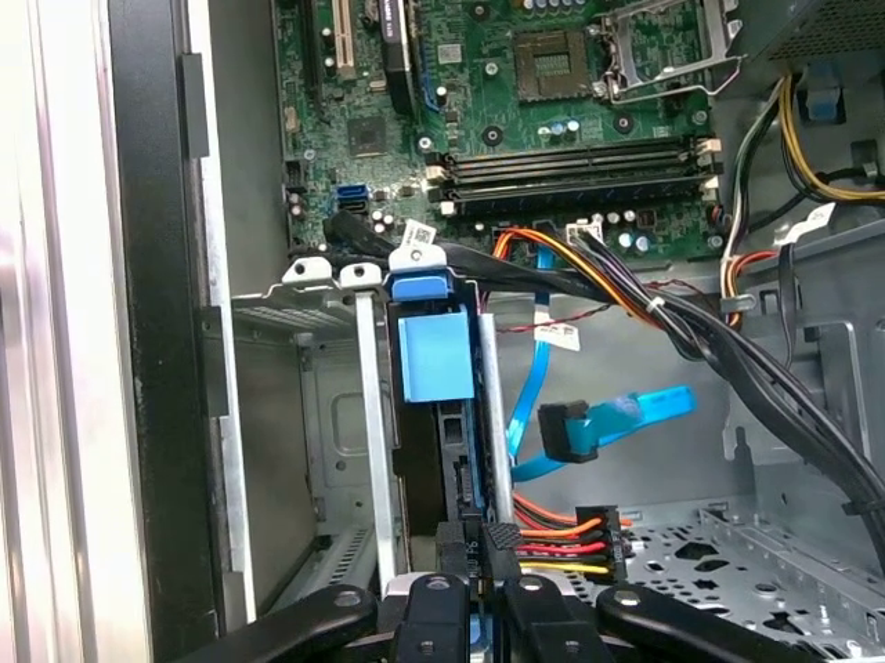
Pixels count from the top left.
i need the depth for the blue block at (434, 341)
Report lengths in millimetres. 167mm
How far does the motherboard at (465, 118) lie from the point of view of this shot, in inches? 12.3in
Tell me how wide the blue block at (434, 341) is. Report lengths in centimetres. 2.1cm
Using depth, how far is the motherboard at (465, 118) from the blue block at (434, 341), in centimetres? 19.5cm
